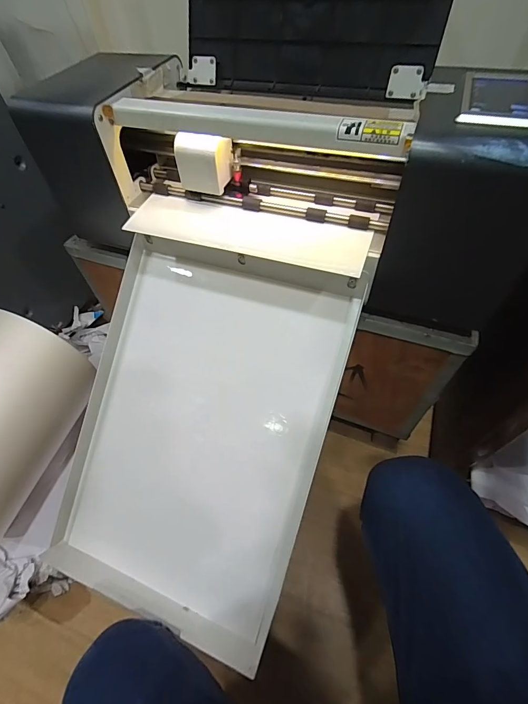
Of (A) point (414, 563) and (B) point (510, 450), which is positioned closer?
(A) point (414, 563)

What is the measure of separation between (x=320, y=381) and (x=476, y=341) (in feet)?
0.686

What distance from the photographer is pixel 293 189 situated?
1.558 feet

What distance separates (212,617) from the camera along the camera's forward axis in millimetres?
494

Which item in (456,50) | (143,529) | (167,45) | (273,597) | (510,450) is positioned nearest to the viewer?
(273,597)

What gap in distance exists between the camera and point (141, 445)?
1.824 feet

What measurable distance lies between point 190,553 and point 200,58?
743mm

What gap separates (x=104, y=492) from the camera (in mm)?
559

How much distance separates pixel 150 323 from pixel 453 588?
50.7cm

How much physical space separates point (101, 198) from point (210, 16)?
377mm

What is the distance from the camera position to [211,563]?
510mm

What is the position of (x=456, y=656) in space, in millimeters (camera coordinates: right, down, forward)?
(188, 297, 353)

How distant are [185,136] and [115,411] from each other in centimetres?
41.4

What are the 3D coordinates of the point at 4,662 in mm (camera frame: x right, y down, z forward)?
(-471, 562, 628)

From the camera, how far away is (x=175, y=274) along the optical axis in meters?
0.533

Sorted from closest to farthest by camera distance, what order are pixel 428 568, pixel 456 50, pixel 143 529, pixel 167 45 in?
pixel 428 568 < pixel 143 529 < pixel 456 50 < pixel 167 45

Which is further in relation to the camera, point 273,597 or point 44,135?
point 44,135

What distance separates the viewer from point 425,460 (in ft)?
1.460

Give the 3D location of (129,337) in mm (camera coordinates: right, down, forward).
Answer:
(-217, -24, 554)

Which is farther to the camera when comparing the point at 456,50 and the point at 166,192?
the point at 456,50

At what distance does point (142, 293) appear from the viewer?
545 mm

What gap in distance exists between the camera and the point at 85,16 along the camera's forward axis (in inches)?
29.91

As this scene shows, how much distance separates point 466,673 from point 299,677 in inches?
15.11
